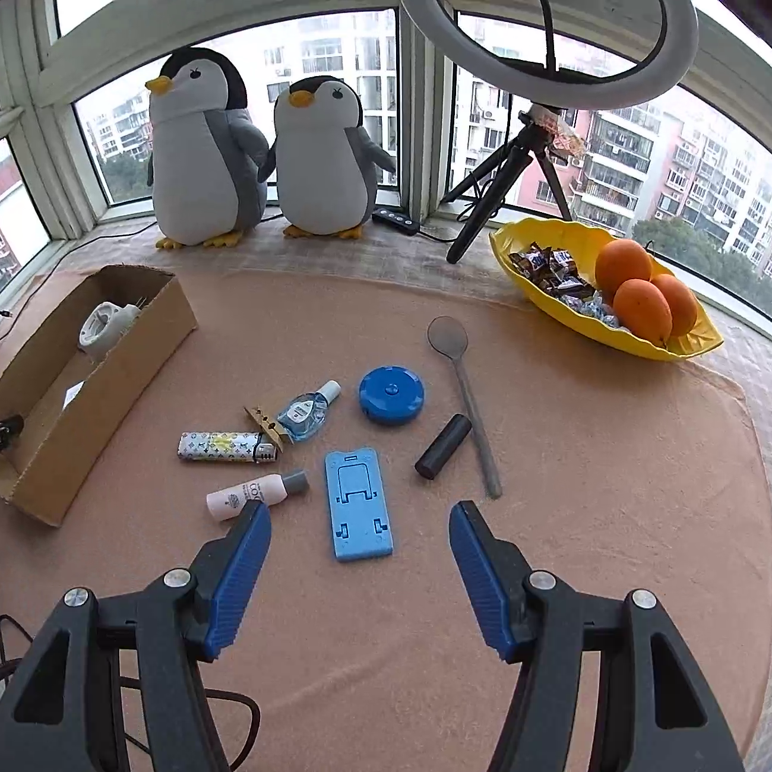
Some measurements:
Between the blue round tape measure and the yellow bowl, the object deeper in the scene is the yellow bowl.
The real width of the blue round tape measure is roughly 5 cm.
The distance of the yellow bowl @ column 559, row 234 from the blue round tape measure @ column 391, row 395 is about 33 cm.
